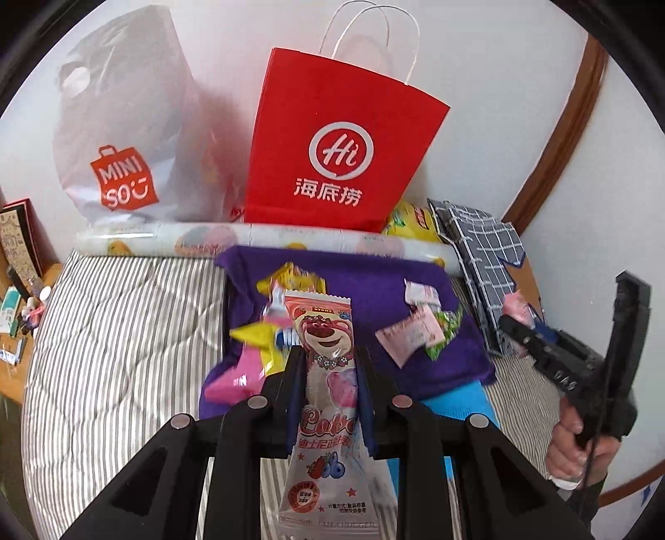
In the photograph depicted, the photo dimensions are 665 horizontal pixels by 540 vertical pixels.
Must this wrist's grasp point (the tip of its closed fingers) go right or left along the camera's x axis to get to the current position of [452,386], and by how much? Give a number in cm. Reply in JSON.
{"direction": "right", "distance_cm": 14.1}

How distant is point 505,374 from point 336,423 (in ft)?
1.302

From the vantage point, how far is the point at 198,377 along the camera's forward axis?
0.225 m

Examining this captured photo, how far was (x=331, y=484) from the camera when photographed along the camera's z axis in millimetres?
80

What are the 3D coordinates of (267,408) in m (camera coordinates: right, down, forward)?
(-0.020, 0.038, 0.074)

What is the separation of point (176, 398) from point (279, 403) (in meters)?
0.194

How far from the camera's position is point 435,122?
0.262 m

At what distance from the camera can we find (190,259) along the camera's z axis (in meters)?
0.312

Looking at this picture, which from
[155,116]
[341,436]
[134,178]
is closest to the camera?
[341,436]

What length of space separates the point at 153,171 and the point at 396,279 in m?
0.367

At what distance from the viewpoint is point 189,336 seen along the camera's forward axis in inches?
9.79

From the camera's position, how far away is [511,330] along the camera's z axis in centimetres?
18.9

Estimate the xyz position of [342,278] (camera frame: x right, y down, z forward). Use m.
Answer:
(0.019, -0.015, 0.358)

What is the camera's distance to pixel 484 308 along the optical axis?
377 mm

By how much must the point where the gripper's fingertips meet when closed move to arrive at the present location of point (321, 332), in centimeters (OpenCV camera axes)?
(-0.3, -1.2, 0.1)

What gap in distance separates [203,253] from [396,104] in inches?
12.12

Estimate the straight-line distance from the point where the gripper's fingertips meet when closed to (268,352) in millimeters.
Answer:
66

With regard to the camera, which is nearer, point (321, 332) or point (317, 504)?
point (317, 504)

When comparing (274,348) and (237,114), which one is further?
(237,114)

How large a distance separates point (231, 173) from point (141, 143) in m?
0.168

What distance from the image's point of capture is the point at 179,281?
286 mm

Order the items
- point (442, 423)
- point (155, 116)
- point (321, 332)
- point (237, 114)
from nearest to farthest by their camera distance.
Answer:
1. point (442, 423)
2. point (321, 332)
3. point (155, 116)
4. point (237, 114)

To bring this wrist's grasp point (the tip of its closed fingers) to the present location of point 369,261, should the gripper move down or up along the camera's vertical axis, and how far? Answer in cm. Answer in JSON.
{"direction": "up", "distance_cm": 7.5}

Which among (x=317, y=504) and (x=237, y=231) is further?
(x=237, y=231)

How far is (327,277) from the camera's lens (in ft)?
1.148

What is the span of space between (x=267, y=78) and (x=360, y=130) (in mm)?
132

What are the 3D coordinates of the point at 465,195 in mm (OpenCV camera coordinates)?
(333, -229, 530)
